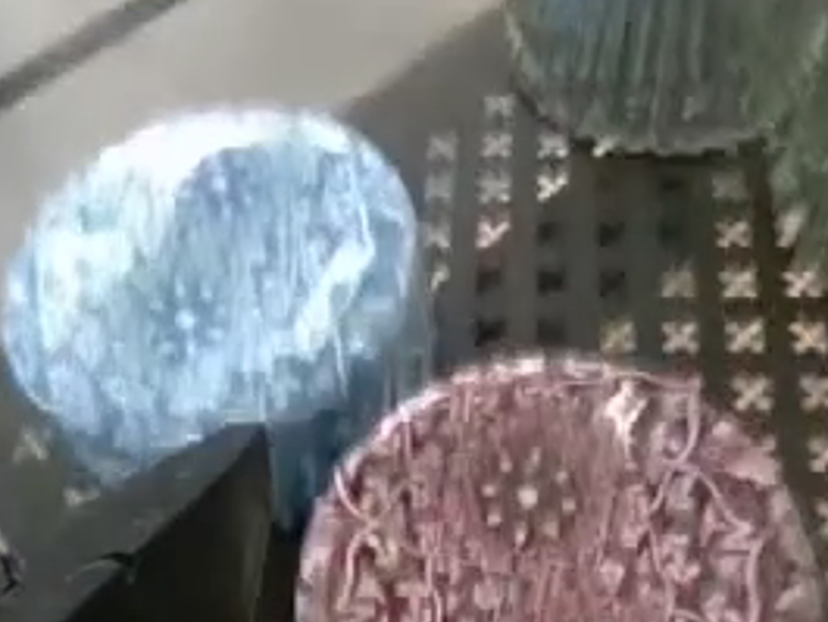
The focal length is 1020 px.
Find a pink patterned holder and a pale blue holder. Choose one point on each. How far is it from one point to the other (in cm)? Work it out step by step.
Pink patterned holder: at (563, 614), depth: about 10.9 cm
Pale blue holder: at (217, 301), depth: about 13.4 cm
Difference across the image: about 5.6 cm
Depth difference = 13.4 - 10.9 = 2.5 cm
Total distance = sqrt(difference across the image^2 + depth difference^2) = sqrt(5.6^2 + 2.5^2) = 6.1 cm
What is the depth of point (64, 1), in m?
1.728
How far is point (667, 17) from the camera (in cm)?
17.8
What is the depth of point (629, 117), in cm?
18.9
